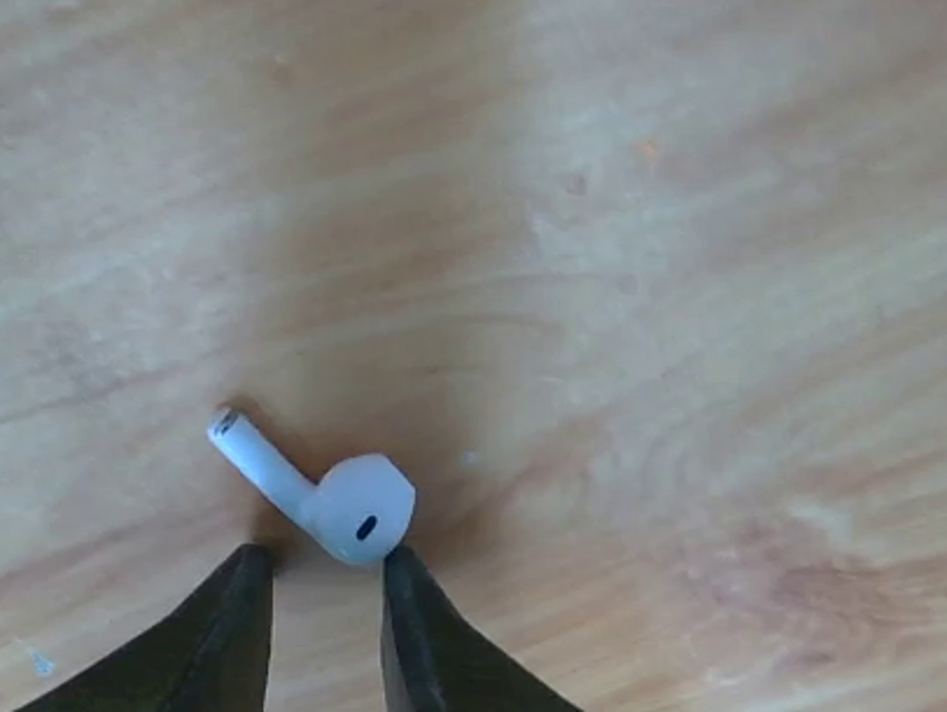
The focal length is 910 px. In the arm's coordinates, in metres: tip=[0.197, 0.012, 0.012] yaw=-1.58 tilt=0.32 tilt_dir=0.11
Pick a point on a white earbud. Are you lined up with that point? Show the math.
White earbud: pixel (358, 510)
Spot straight below the gripper: (326, 558)
Gap right in the picture ≈ 0.006 m
Gap up in the picture ≈ 0.013 m
Picture right, in the arm's axes = (cos(yaw), sin(yaw)) = (cos(-1.58), sin(-1.58)) = (-0.009, -1.000)
Picture up, in the arm's axes = (-sin(yaw), cos(yaw)) = (1.000, -0.009)
Move = gap right × picture right + gap up × picture up = 0.006 × (-0.009, -1.000) + 0.013 × (1.000, -0.009) = (0.013, -0.006) m
Target = tip + move = (0.197, 0.012) + (0.013, -0.006) = (0.210, 0.006) m
Length of the move = √(0.013² + (-0.006)²) = 0.014 m
Lined up (within 0.02 m)? 0.014 < 0.02, so yes
